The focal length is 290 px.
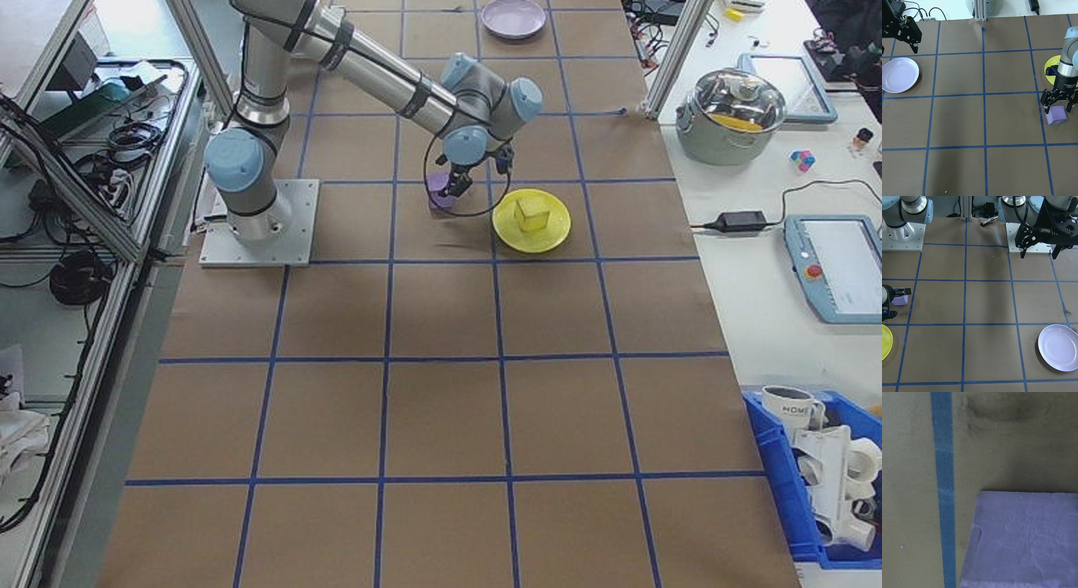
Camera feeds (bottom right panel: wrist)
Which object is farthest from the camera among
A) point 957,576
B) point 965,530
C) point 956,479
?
point 957,576

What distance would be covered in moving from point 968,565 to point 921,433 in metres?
0.073

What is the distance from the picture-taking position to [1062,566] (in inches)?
4.88

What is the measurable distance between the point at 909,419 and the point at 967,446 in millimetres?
32

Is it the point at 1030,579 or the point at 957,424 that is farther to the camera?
the point at 957,424

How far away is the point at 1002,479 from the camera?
0.166 m

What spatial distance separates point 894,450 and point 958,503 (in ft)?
0.163

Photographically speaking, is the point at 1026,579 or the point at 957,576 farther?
the point at 957,576

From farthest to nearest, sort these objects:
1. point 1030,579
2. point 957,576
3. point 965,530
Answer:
point 957,576, point 965,530, point 1030,579

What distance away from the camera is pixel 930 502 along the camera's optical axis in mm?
185

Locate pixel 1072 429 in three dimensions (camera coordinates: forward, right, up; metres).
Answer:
(0.142, 0.045, 0.030)

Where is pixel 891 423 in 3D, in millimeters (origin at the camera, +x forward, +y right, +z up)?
(154, -46, 34)

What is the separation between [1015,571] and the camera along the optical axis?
0.405 feet

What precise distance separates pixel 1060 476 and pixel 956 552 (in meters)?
0.098

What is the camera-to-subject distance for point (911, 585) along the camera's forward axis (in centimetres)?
25.0

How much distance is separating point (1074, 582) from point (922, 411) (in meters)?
0.107

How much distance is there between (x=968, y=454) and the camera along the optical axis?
0.159 metres

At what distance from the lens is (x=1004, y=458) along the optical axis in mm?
157

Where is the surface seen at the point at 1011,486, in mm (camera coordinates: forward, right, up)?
(169, 19, 2)

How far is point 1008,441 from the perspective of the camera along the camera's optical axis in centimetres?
15.1

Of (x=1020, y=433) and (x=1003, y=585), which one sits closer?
(x=1003, y=585)

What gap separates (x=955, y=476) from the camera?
0.170 metres

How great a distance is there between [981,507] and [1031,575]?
0.051 metres
